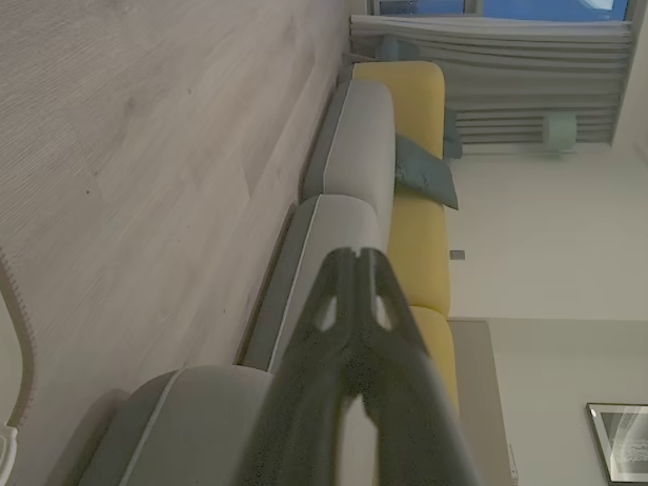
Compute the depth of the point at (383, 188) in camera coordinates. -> Approximately 230.5cm.
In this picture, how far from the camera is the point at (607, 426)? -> Its depth is about 248.3cm.
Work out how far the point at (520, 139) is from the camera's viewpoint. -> Looks like 414.9cm.
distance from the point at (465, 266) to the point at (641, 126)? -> Looks like 225.5cm.
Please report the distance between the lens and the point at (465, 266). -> 310.4cm, roughly.
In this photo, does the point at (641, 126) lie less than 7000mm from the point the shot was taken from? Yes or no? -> yes
